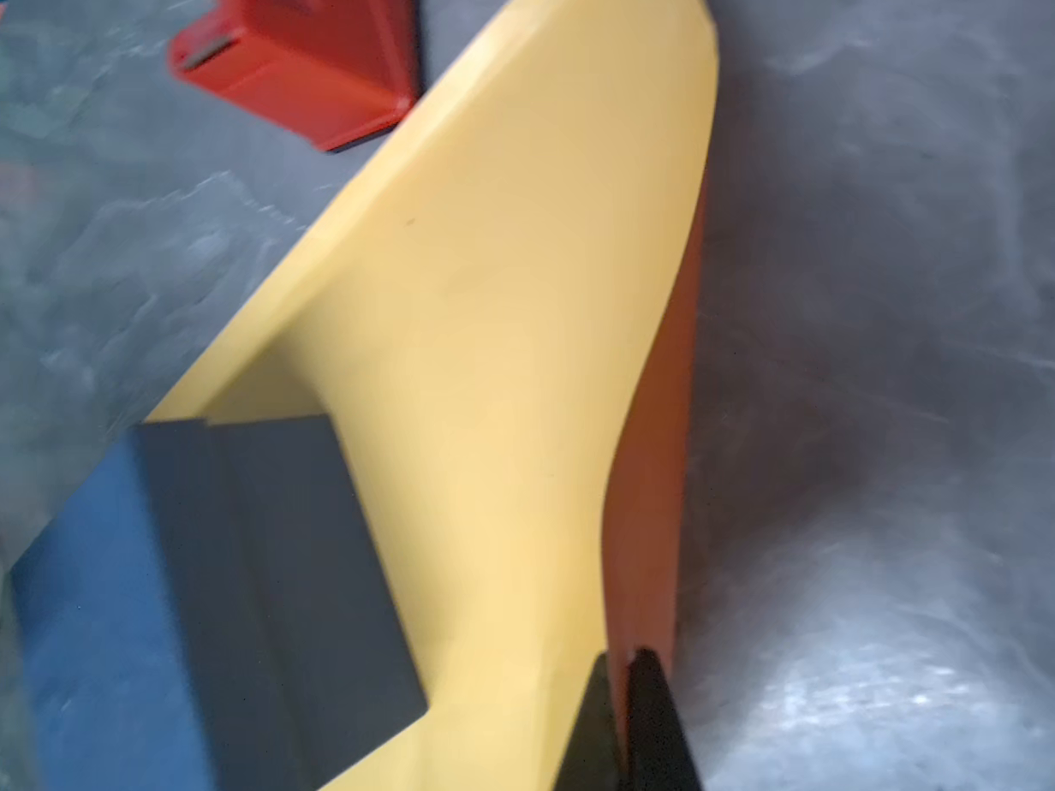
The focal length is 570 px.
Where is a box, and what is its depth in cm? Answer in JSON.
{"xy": [118, 609], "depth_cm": 19.6}
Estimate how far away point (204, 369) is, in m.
0.305
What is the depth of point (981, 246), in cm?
13.5
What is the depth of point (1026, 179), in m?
0.130
